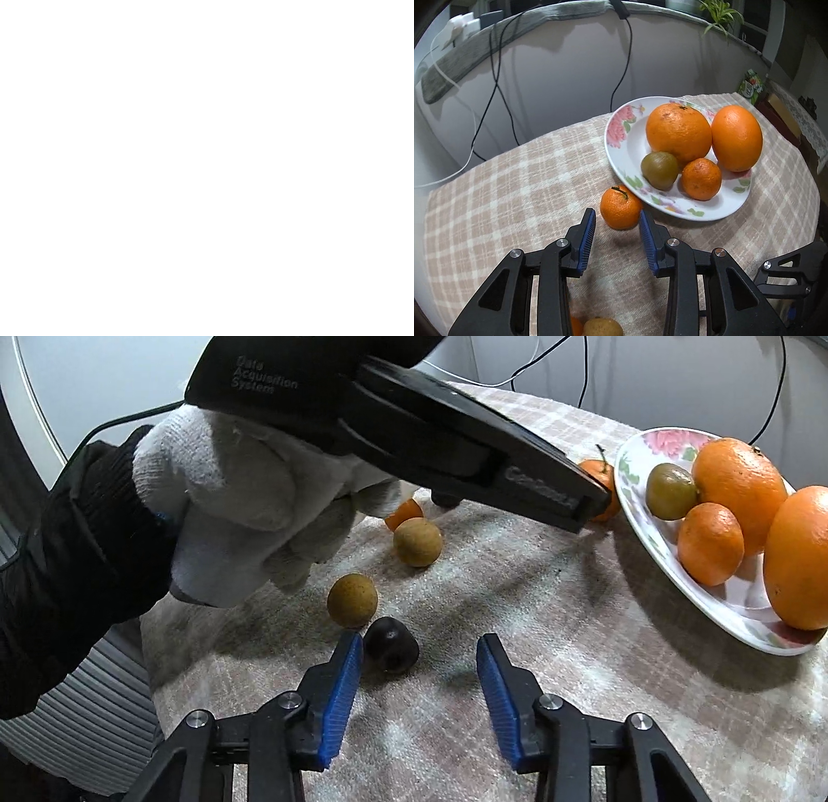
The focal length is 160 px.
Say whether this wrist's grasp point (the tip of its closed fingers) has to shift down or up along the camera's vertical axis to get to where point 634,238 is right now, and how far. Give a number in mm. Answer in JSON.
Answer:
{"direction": "down", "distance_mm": 25}

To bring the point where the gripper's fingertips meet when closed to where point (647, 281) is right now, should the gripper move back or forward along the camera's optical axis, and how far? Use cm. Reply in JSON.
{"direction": "back", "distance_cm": 2.0}

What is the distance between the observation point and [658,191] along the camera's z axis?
13.4 centimetres

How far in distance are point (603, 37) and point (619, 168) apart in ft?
0.981

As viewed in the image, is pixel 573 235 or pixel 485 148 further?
pixel 485 148

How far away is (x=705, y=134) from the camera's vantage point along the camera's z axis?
13.4cm

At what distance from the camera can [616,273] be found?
115 millimetres

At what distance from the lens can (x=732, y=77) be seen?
489 millimetres

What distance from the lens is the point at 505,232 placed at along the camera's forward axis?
0.413 feet

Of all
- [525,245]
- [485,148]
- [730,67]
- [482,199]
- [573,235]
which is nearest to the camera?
[573,235]

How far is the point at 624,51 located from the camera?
28.8 cm

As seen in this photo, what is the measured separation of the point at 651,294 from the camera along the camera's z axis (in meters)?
0.103

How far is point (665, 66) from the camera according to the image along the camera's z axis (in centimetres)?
36.0

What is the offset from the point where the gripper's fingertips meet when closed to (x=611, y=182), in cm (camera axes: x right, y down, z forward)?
(-0.7, -2.4, 3.5)

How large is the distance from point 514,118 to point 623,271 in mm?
368

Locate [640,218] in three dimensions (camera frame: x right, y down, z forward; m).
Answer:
(0.016, 0.034, 0.114)

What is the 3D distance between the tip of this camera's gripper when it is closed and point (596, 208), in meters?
0.027

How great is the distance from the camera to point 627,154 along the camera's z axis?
0.159 meters

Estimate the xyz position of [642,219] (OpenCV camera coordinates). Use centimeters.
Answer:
(1.7, 3.4, 10.8)

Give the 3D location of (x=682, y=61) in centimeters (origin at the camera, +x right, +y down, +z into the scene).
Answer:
(18.8, -32.7, 35.8)

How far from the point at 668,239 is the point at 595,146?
14.4 centimetres

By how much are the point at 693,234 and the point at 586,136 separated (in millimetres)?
171

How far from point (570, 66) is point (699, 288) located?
1.333 feet

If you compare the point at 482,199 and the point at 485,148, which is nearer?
the point at 482,199

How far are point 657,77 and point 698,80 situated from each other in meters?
0.193

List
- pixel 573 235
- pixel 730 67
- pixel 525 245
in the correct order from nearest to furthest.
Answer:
pixel 573 235, pixel 525 245, pixel 730 67

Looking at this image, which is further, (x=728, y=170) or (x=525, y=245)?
(x=728, y=170)
